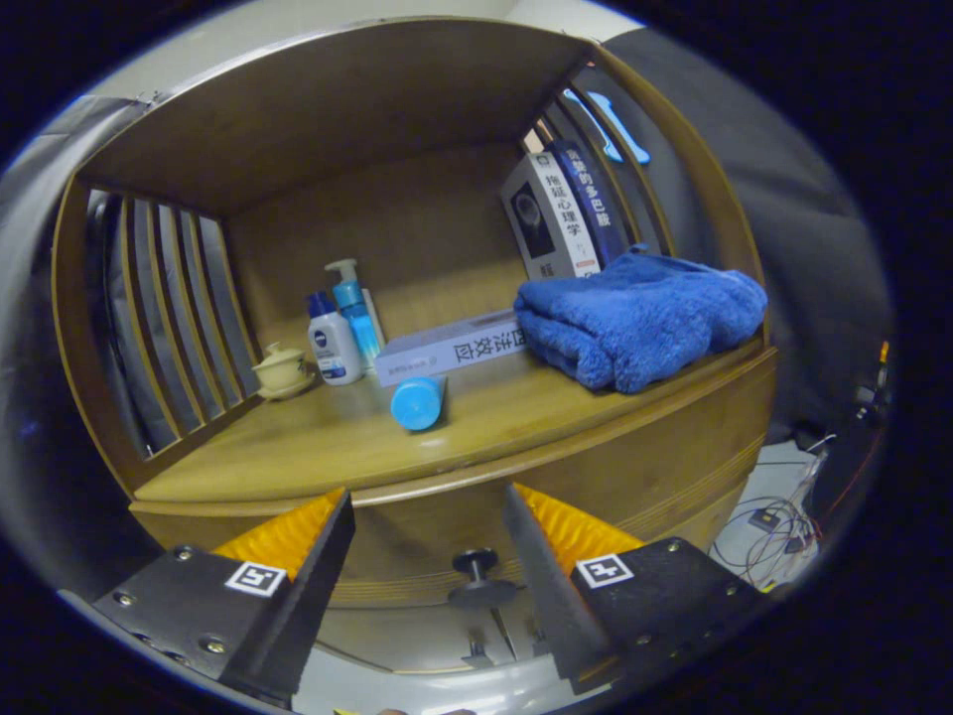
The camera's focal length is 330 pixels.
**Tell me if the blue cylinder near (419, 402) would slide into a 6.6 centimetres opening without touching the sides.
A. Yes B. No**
A.

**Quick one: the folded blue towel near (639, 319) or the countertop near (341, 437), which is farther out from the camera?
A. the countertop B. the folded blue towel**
A.

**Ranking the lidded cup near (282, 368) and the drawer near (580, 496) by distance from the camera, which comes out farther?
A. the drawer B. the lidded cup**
B.

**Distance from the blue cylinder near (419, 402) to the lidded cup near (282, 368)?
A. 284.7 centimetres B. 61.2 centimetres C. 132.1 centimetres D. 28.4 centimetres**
D.

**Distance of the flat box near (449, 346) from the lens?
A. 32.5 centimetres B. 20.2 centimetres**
A.

